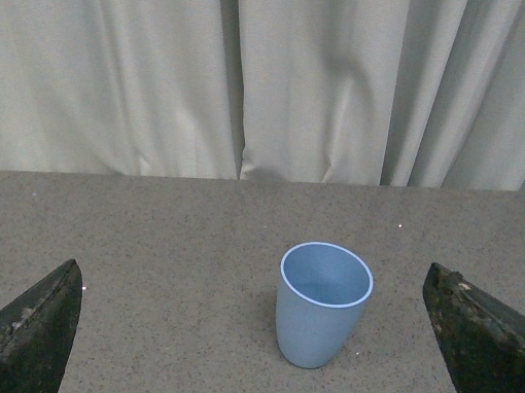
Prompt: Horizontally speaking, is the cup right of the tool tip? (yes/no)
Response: Yes

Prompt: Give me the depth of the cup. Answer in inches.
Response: 15.4 inches or so.

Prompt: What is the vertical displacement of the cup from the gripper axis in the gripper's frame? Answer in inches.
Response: About 7.8 inches down.

